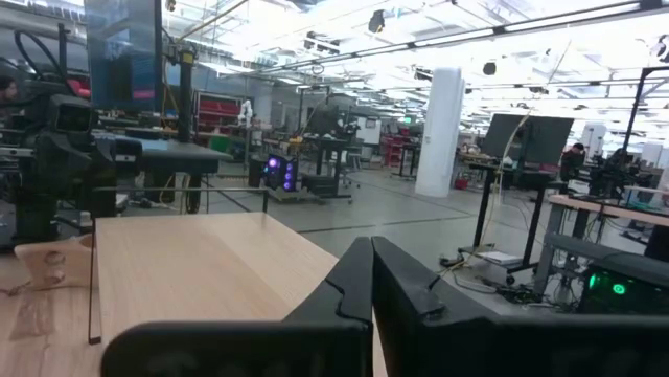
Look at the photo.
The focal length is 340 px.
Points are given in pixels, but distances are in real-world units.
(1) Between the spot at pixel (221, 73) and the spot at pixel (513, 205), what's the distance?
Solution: about 16.2 feet
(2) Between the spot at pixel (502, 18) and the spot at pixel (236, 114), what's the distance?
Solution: about 13.6 feet
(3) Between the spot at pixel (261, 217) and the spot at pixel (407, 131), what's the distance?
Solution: about 19.3 feet
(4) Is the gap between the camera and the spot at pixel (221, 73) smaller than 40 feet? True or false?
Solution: true
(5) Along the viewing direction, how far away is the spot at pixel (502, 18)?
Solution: about 15.0 feet
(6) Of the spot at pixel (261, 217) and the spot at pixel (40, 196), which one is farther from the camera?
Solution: the spot at pixel (40, 196)
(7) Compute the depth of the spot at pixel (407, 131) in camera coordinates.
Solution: about 19.9 feet
